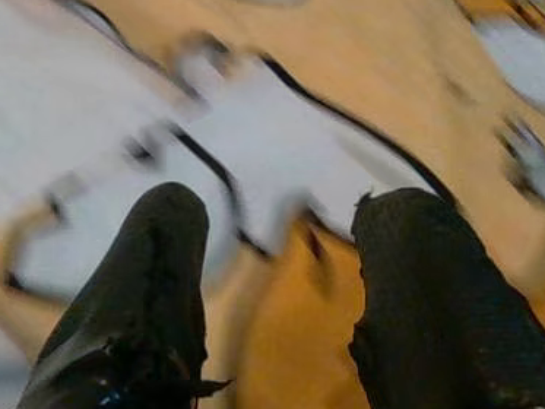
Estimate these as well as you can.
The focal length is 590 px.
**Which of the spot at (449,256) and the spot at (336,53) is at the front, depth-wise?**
spot at (449,256)

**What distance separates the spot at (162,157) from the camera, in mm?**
305

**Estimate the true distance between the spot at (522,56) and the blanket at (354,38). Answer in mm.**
167

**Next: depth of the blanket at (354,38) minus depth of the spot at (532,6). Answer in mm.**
-145

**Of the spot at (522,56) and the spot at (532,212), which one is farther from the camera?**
spot at (522,56)

